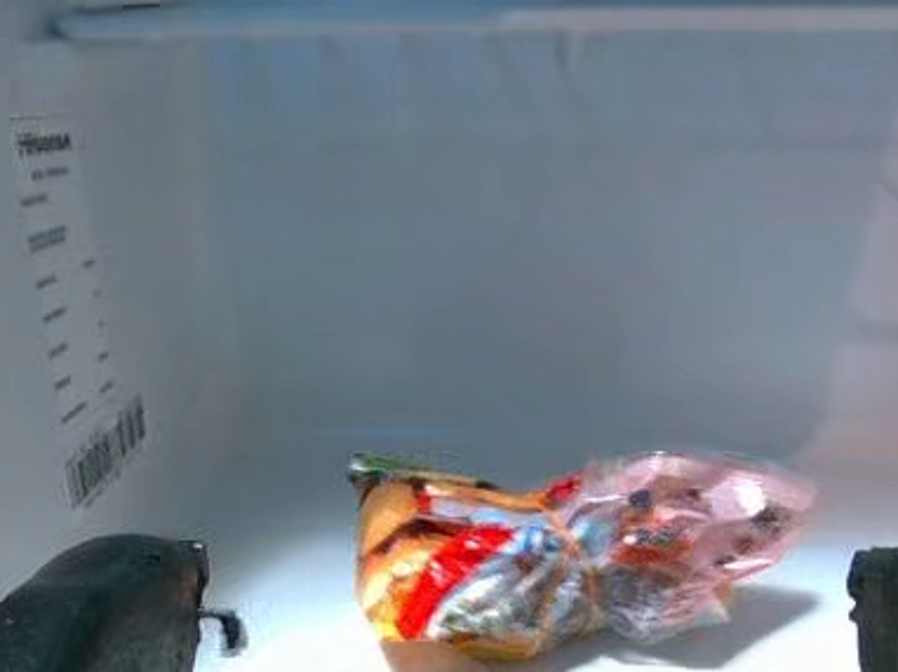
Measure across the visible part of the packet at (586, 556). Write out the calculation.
Real size ≈ 14.1 cm
Edge pixels: (355, 560), (780, 553)
Size in the image = √((780 − 355)² + (560 − 553)²) = 425 px
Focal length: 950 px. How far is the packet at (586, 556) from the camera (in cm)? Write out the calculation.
Distance = focal length × real size ÷ size in the image = 950 × 14.1 ÷ 425 = 31.5 cm
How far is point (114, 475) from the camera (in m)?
0.339
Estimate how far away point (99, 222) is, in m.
0.327
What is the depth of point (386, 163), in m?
0.397
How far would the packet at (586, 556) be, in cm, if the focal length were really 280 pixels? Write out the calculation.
Distance = focal length × real size ÷ size in the image = 280 × 14.1 ÷ 425 = 9.3 cm
